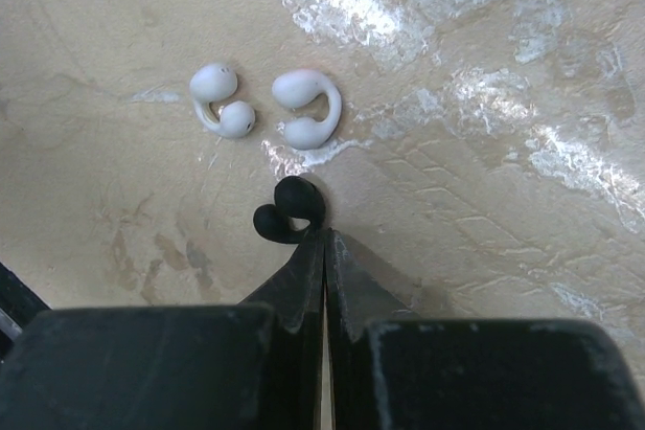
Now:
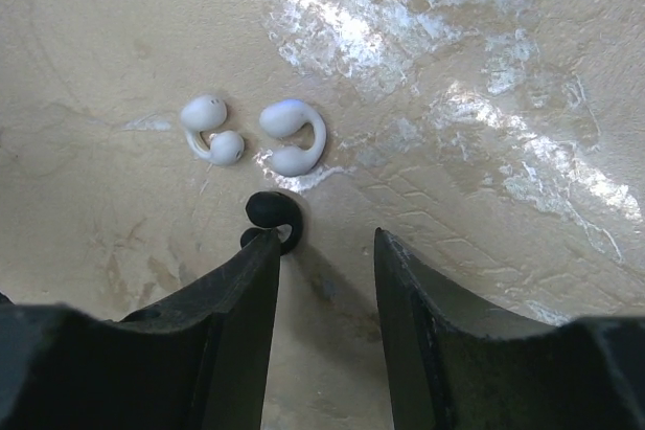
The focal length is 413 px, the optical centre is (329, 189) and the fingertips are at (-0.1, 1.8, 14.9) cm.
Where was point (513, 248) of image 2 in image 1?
[538, 227]
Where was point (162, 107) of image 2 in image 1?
[170, 77]
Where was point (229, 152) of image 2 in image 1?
[239, 124]
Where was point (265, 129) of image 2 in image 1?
[277, 100]
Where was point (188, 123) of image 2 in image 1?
[197, 94]
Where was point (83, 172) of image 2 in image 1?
[89, 145]
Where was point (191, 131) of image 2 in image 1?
[200, 102]
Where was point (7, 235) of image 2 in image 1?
[13, 210]
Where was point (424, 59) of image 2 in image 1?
[447, 25]
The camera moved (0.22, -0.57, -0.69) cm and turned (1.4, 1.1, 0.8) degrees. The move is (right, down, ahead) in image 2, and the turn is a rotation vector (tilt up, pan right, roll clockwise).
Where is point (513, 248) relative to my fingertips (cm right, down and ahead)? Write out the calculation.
Match in image 1: (538, 227)
Lens distortion: small
Without the rotation = (538, 227) rotated by (-1.4, -1.1, -0.8) degrees = (529, 234)
Parallax in x = 529 - 513 = 16 px
Pixels from centre = 529 - 329 = 200 px
Depth = (focal length · move right - pixels from centre · move ahead) / parallax = (413 · 0.22 - 200 · (-0.69)) / 16 = (90.86 - (-138)) / 16 = 228.86 / 16 = 14.3 cm
Right of the camera = (x - centre x) · depth / focal length = (513 - 329) · 14.3 / 413 = 6.4 cm
Down from the camera = (y - centre y) · depth / focal length = (248 - 189) · 14.3 / 413 = 2.0 cm
Offset = (right, down, depth) - fingertips = (6.4, 2.0, 14.3) - (-0.1, 1.8, 14.9) = (6.5, 0.2, -0.6) cm
Between the fingers? no
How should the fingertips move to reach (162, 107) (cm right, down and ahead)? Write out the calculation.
Match in image 1: (170, 77)
Lens distortion: small
Without the rotation = (170, 77) rotated by (-1.4, -1.1, -0.8) degrees = (160, 89)
Parallax in y = 89 - 107 = -18 px
Pixels from centre = 89 - 189 = -100 px
Depth = (focal length · move down - pixels from centre · move ahead) / parallax = (413 · (-0.57) - (-100) · (-0.69)) / (-18) = (-235.41 - 69) / (-18) = -304.41 / (-18) = 16.9 cm
Right of the camera = (x - centre x) · depth / focal length = (162 - 329) · 16.9 / 413 = -6.8 cm
Down from the camera = (y - centre y) · depth / focal length = (107 - 189) · 16.9 / 413 = -3.4 cm
Offset = (right, down, depth) - fingertips = (-6.8, -3.4, 16.9) - (-0.1, 1.8, 14.9) = (-6.7, -5.2, 2.0) cm
Between the fingers? no
